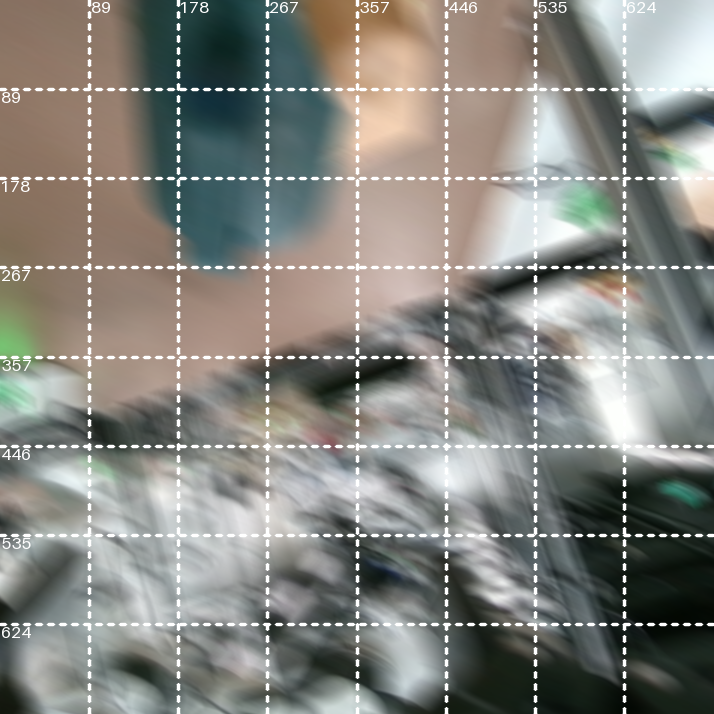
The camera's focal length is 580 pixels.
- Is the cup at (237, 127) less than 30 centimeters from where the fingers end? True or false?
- true
